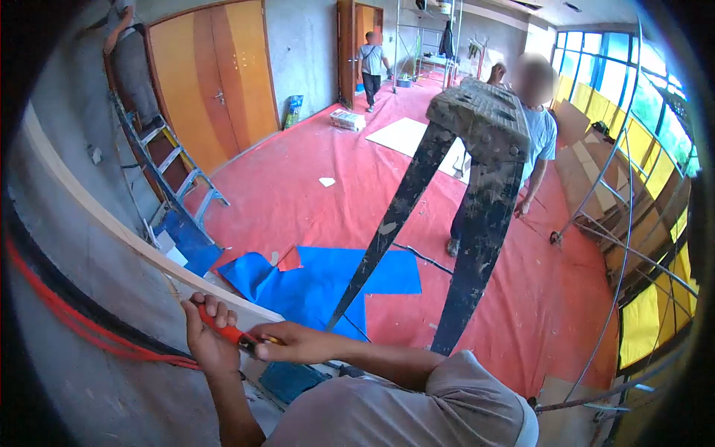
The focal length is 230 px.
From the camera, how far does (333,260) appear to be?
5.917 feet

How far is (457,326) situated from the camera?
20.98 inches

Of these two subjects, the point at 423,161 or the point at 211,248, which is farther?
the point at 211,248

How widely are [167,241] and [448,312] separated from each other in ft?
7.531

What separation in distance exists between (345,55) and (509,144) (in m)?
4.188

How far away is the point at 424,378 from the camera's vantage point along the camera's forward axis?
34.2 centimetres

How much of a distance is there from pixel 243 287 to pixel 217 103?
228.3 cm

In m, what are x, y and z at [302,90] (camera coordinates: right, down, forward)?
(-0.892, -2.240, 3.230)

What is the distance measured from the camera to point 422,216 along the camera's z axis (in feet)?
6.975

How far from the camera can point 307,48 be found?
287.3 centimetres

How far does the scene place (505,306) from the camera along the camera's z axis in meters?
1.485

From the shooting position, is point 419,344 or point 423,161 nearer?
point 423,161

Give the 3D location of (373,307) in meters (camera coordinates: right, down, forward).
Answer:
(0.119, 0.572, 1.548)

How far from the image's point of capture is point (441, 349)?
635mm

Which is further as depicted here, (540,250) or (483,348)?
(540,250)

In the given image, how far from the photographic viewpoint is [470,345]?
1.320 metres

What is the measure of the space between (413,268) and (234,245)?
1.586m

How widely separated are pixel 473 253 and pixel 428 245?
161.6 centimetres

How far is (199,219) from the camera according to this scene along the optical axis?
5.634 ft

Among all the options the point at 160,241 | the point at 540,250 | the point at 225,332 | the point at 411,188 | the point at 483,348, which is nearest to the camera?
the point at 225,332

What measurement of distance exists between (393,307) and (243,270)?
119.6 cm

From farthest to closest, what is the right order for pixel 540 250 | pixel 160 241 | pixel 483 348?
pixel 540 250
pixel 160 241
pixel 483 348

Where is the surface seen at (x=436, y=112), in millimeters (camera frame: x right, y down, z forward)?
(102, -146, 256)
